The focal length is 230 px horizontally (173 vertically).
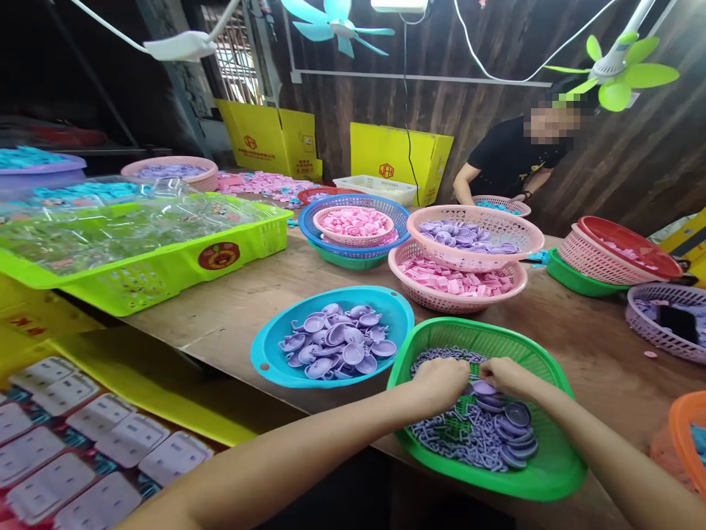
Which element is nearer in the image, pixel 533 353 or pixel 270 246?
pixel 533 353

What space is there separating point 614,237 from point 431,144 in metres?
1.329

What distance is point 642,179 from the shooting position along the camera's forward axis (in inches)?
44.10

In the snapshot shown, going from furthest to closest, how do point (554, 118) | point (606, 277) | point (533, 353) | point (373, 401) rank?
1. point (554, 118)
2. point (606, 277)
3. point (533, 353)
4. point (373, 401)

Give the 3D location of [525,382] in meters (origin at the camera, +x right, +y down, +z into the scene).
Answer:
(0.241, 0.224, 0.287)

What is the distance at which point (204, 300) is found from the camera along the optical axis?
66.5 centimetres

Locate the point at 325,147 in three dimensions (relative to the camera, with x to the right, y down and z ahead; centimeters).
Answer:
(-27.6, -170.4, 263.4)

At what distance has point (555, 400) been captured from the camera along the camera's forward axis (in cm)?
24.6

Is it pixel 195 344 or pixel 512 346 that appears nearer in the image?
pixel 512 346

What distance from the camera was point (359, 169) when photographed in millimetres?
2007

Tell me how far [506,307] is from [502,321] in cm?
7.1

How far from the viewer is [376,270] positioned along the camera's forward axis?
73.4cm

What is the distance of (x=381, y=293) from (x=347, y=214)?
33.3 centimetres

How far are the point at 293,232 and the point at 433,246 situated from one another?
618 millimetres

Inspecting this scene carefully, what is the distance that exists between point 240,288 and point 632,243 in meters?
1.248

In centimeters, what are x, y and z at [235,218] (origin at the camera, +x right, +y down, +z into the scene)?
(-30.6, -17.1, 73.3)

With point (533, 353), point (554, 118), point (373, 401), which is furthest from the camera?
point (554, 118)

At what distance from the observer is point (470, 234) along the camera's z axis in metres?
0.628

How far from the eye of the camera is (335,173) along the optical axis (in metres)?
2.769

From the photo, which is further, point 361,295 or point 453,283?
point 361,295

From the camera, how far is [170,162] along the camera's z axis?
4.421ft

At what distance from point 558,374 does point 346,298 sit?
1.464ft

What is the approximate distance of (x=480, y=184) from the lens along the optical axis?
115.0cm
